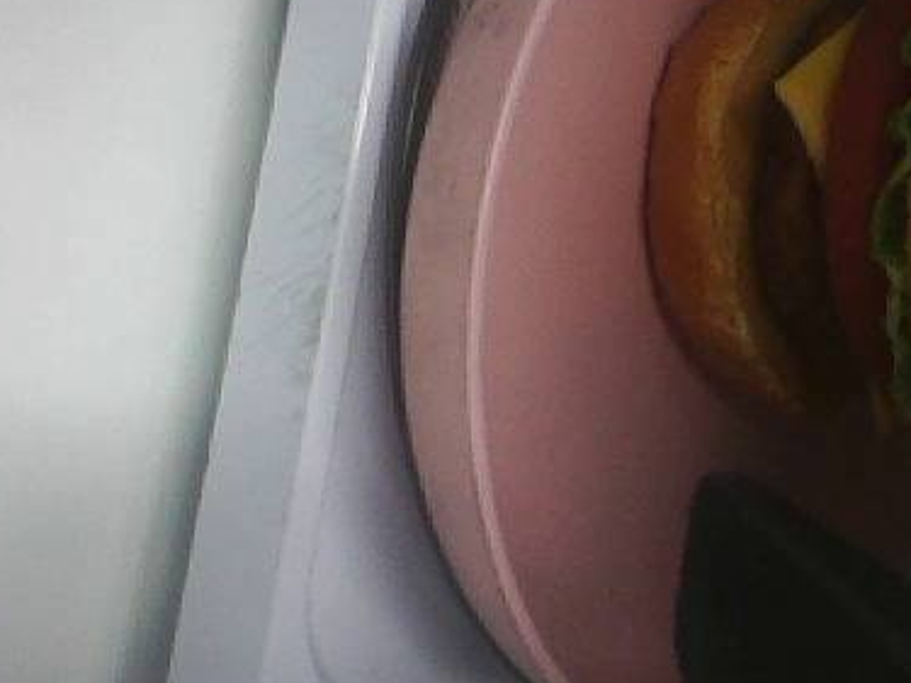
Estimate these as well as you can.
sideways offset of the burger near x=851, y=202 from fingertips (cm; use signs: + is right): 10.5
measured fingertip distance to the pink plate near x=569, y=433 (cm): 16.0
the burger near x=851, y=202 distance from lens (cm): 23.0
